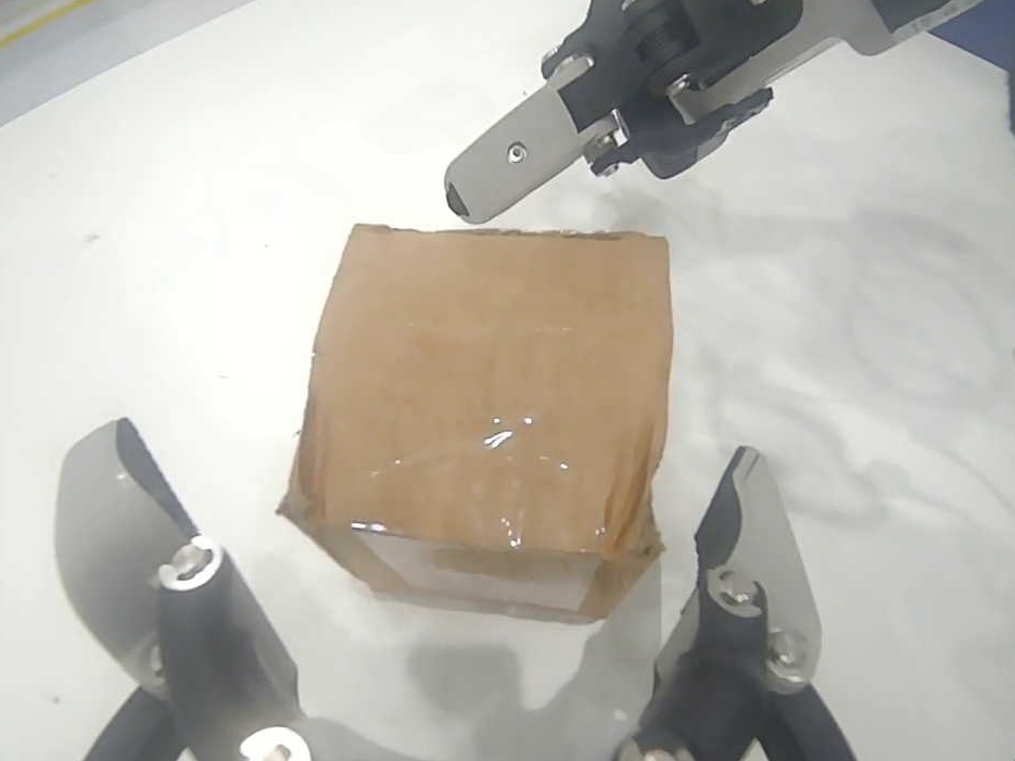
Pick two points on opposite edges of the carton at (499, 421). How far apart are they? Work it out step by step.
Actual span ≈ 7.3 cm
Edge pixels: (305, 410), (665, 431)
Span in the image = √((665 − 305)² + (431 − 410)²) = 361 px
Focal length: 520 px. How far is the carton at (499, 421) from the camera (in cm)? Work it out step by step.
Distance = focal length × actual span / span in the image = 520 × 7.3 / 361 = 10.5 cm
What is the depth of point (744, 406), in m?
0.193
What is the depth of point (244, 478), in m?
0.198
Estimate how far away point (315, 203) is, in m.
0.269
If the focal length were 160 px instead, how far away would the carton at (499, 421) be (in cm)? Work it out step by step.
Distance = focal length × actual span / span in the image = 160 × 7.3 / 361 = 3.2 cm
